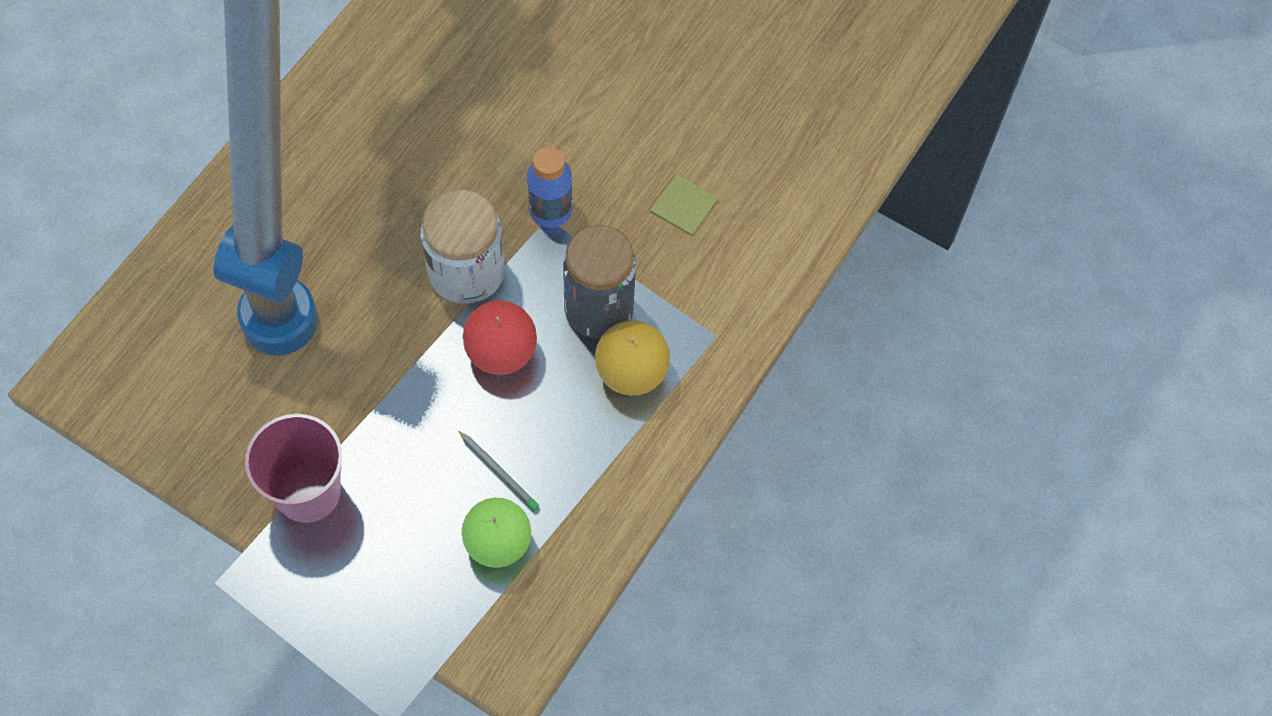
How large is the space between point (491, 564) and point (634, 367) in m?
0.23

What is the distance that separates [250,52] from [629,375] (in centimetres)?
46.9

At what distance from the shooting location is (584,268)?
1605mm

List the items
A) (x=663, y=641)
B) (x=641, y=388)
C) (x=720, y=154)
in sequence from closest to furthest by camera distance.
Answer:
1. (x=641, y=388)
2. (x=720, y=154)
3. (x=663, y=641)

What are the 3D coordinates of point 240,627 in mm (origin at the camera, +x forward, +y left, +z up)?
(2397, 547, -373)

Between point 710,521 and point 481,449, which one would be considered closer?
point 481,449

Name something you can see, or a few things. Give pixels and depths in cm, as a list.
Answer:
- bottle (550,188): 169.2 cm

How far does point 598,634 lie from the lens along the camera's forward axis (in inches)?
94.70

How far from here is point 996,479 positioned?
8.258 feet

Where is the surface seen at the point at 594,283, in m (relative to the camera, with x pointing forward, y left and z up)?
(1.600, 0.038, 0.068)

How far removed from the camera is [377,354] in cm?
169.4

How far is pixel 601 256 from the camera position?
5.284 ft

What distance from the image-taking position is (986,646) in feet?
7.92

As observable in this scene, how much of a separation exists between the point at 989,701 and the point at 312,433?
1.18 metres

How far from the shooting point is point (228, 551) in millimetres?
2441

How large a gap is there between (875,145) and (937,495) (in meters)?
0.83

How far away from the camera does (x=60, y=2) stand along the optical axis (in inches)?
111.11

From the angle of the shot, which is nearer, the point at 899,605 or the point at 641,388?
the point at 641,388
